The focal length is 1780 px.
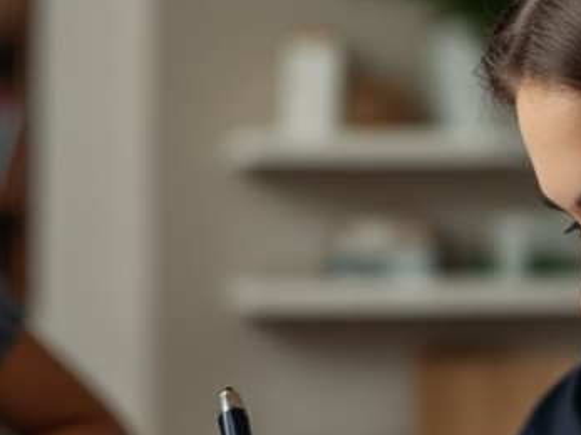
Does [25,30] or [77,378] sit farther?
[25,30]

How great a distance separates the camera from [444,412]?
4.01 m

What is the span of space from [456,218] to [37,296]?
0.99 m

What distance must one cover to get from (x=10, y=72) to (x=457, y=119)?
105 centimetres

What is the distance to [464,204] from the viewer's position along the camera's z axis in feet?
13.7

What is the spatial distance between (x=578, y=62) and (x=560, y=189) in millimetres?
68

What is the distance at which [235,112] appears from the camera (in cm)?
404

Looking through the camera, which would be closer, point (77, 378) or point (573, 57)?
point (573, 57)

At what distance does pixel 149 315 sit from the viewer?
4032 mm

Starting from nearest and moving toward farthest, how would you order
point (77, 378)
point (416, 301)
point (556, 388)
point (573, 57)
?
1. point (573, 57)
2. point (556, 388)
3. point (77, 378)
4. point (416, 301)

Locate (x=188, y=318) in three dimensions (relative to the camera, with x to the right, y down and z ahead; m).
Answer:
(-0.23, 0.23, 4.04)

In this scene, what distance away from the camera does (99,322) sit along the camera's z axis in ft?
13.5

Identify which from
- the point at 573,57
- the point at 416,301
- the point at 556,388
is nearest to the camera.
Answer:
the point at 573,57

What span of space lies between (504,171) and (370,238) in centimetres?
39

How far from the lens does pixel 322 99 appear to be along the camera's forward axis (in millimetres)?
3940

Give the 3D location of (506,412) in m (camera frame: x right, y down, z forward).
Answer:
(0.46, 0.42, 3.81)

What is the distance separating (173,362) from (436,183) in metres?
0.74

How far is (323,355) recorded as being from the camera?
410 centimetres

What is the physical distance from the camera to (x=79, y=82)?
4.09m

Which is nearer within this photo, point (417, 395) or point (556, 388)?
point (556, 388)

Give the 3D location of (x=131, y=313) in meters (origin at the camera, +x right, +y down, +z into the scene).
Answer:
(-0.37, 0.22, 4.09)

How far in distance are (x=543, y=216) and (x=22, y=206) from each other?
3.93 feet

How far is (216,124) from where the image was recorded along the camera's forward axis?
13.2ft
